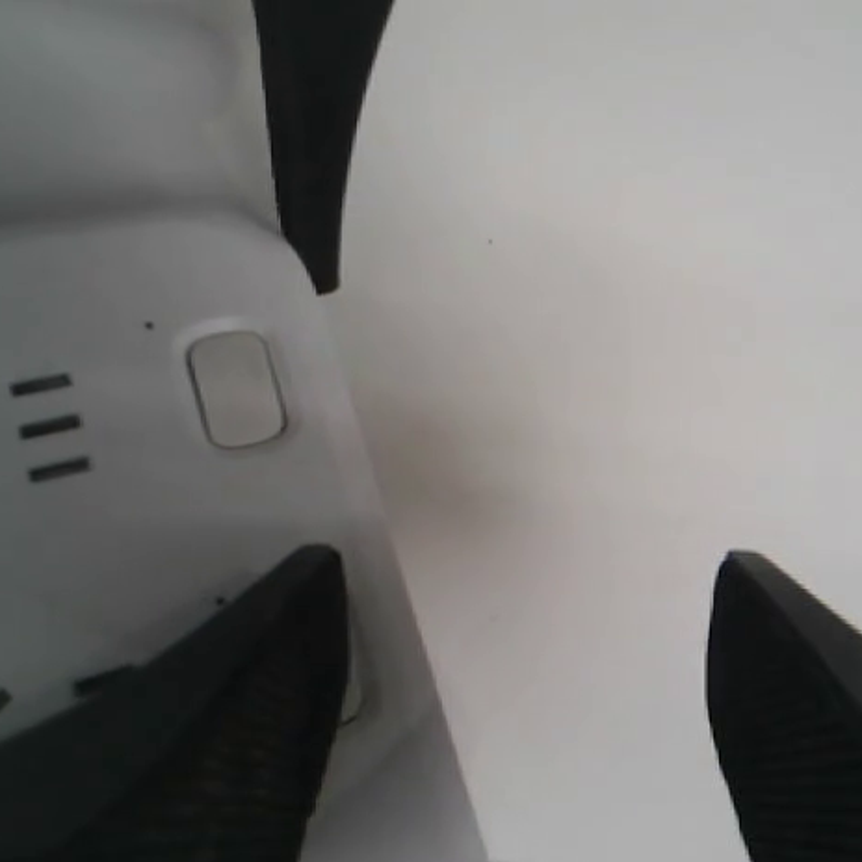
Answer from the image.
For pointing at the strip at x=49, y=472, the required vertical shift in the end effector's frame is up.
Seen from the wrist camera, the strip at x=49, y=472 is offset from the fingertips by 6.1 cm left.
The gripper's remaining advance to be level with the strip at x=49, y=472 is 0.7 cm.
